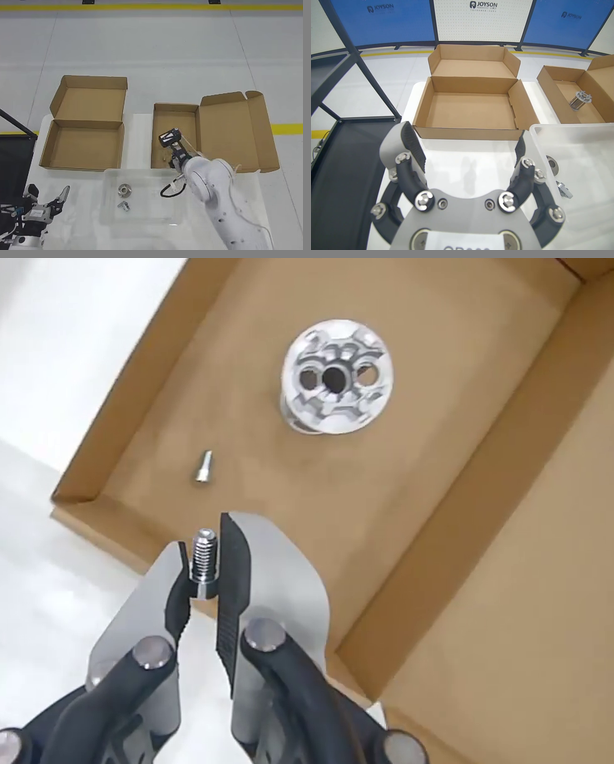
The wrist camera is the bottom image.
the round finned metal hub at (338, 378) camera range: 0.22 m.
the small threaded bolt at (202, 564) camera range: 0.12 m.
the spot at (419, 412) camera range: 0.29 m.
the spot at (528, 551) camera range: 0.24 m.
